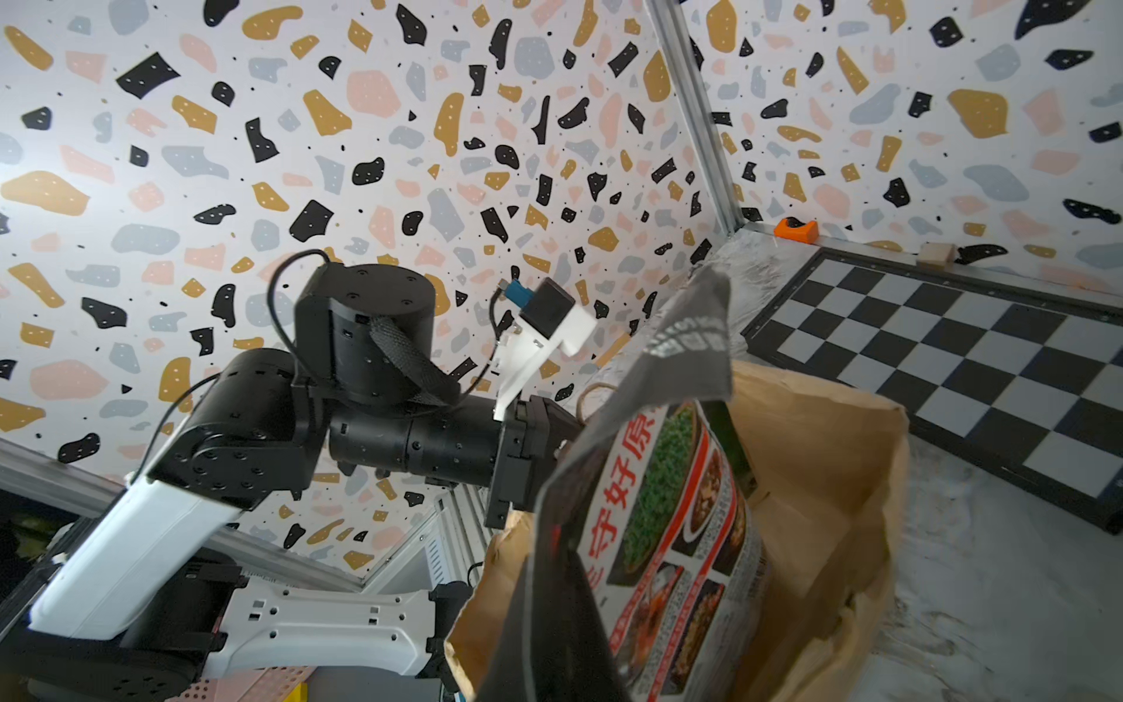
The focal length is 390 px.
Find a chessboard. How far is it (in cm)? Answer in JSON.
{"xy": [972, 376], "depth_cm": 39.5}
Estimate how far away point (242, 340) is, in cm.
54.6
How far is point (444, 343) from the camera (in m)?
0.67
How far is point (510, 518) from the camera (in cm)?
28.3
